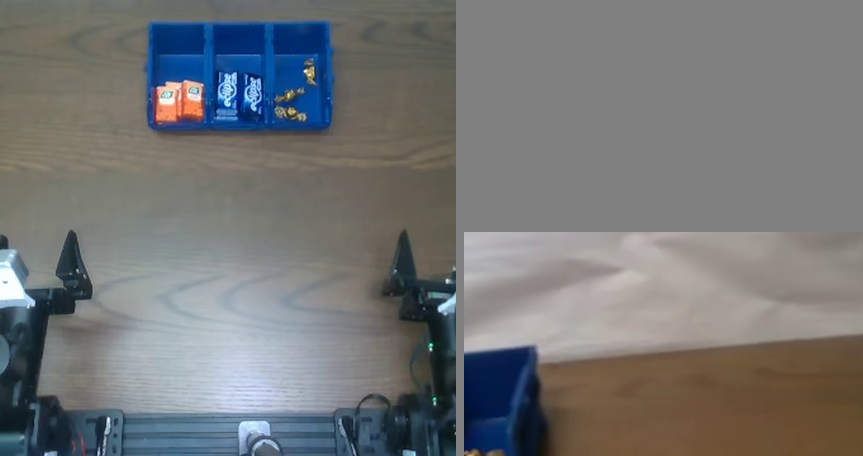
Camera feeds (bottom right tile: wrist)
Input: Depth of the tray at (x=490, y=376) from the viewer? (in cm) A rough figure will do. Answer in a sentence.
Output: The tray at (x=490, y=376) lies at roughly 51 centimetres from the camera.
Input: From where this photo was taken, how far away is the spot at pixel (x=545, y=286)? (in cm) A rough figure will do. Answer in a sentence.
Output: The spot at pixel (x=545, y=286) is at a depth of 60 centimetres.
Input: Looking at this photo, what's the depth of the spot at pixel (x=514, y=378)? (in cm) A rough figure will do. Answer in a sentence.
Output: The range from the camera to the spot at pixel (x=514, y=378) is 52 centimetres.
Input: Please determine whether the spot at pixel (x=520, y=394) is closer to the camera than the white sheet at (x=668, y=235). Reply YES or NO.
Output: YES
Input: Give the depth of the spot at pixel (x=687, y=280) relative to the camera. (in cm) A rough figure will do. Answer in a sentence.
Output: In camera coordinates, the spot at pixel (x=687, y=280) has a depth of 62 centimetres.
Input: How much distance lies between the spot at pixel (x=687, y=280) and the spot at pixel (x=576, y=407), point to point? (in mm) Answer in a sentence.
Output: The Euclidean distance from the spot at pixel (x=687, y=280) to the spot at pixel (x=576, y=407) measures 201 millimetres.
